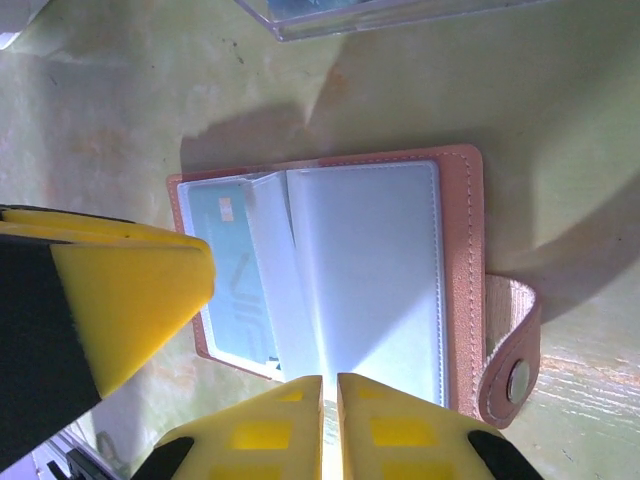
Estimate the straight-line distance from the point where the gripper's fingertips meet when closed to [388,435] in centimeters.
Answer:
2.4

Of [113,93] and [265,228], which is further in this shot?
[113,93]

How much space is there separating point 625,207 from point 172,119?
0.640ft

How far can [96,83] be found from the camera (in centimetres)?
24.0

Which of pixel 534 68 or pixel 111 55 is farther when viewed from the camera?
pixel 111 55

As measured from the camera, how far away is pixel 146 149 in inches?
8.79

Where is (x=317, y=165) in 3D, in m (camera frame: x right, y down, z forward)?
(-0.002, -0.029, 0.152)

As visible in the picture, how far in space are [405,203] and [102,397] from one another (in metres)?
0.10

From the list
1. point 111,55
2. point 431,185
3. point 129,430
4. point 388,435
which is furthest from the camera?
point 129,430

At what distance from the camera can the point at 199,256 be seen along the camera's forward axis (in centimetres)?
10.9

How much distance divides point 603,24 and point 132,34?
0.696ft

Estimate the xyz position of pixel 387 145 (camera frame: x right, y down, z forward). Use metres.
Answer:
(0.022, -0.033, 0.134)

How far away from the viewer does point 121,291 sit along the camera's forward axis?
0.292 feet

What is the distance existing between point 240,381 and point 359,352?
0.324ft

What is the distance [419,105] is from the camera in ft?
0.41

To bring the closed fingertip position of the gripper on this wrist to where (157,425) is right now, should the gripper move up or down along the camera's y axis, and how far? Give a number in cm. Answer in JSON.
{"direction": "down", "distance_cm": 11.0}

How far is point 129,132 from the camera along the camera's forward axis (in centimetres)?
23.0

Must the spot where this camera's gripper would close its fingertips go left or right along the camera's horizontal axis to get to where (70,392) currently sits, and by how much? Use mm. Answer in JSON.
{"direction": "left", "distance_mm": 56}

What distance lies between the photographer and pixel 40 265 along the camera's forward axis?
0.08 metres

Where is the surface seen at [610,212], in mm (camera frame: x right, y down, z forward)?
(76, -7, 101)

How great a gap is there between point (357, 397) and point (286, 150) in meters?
0.11

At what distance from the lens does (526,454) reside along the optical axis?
0.13m

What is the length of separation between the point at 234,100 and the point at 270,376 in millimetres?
134

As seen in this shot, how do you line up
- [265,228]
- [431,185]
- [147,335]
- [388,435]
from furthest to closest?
[265,228], [431,185], [147,335], [388,435]

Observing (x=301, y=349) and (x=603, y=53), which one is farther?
(x=301, y=349)

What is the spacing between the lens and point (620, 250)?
4.01 inches

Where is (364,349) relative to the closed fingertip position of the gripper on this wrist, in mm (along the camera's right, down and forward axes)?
(14, 5, 57)
